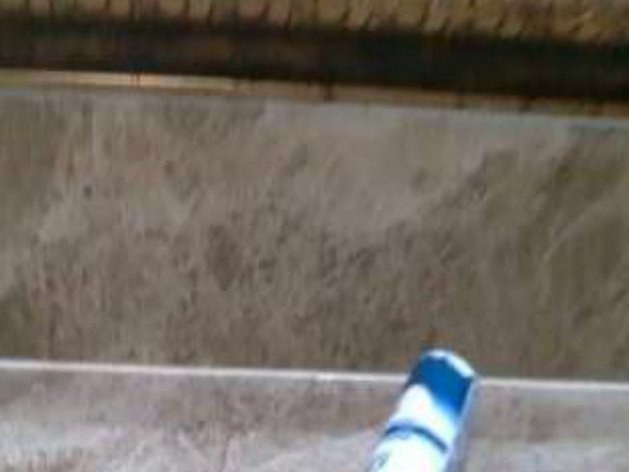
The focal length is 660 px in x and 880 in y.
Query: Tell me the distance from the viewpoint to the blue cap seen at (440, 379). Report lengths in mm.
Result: approximately 327 mm
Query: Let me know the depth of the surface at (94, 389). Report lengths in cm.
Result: approximately 36.9 cm
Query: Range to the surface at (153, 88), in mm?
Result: approximately 356 mm
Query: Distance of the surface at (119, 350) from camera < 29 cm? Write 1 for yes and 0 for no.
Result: 0
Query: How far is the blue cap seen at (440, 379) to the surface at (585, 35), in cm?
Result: approximately 15.4 cm
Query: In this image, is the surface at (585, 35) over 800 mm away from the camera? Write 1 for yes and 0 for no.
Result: 0
